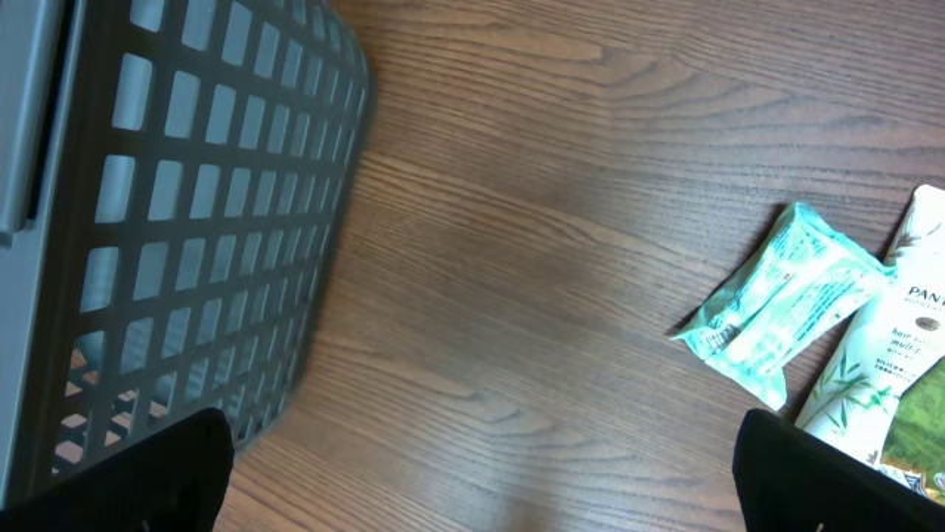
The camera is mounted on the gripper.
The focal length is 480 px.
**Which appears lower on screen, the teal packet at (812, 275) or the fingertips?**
The fingertips

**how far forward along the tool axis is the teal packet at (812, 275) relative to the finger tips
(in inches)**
7.9 in

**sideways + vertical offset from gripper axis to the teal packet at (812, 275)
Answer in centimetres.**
Right: 21.7 cm, then down: 6.6 cm

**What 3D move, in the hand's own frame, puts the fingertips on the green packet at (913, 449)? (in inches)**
Right: 11.1 in, then down: 6.5 in, then forward: 6.0 in

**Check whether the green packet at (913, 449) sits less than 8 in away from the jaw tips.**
No

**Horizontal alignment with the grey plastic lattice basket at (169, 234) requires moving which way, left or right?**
Left

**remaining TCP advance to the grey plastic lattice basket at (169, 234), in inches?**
4.9 in

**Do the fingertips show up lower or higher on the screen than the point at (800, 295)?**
Lower

